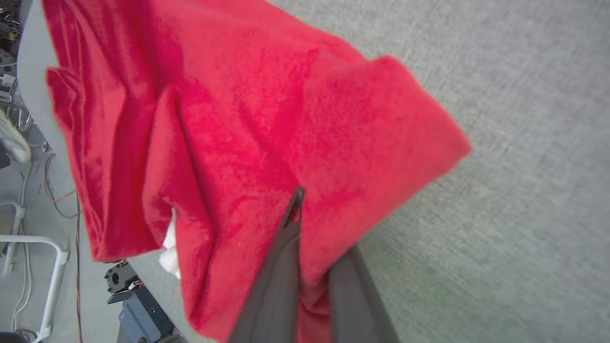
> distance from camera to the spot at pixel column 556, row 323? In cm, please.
7.6
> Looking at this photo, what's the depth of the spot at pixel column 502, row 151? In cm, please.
8.4
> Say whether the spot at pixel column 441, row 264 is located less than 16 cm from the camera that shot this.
yep
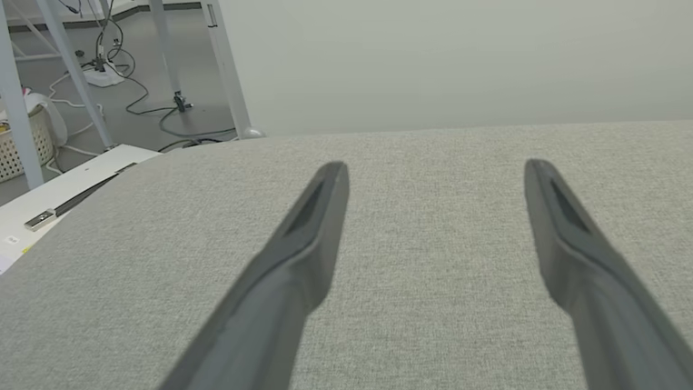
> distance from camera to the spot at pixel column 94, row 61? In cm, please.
203.3
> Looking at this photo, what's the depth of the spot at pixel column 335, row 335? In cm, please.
25.4
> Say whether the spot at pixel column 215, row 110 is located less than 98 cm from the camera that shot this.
nope
